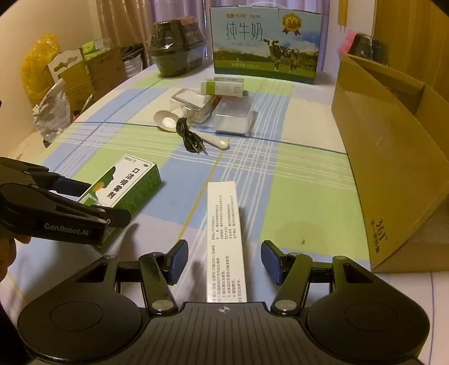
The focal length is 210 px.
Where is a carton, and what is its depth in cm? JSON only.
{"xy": [393, 146], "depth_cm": 14.2}
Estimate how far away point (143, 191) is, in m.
0.229
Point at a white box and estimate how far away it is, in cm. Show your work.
Location: (226, 239)
Edges: (206, 241), (242, 241)
Size in pixels = 242 − 206 = 36 px
True size ≈ 2.3 cm
Depth = focal length × true size / size in pixels = 210 × 2.3 / 36 = 13.4 cm
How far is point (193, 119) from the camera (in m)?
0.333
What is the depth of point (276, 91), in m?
0.421
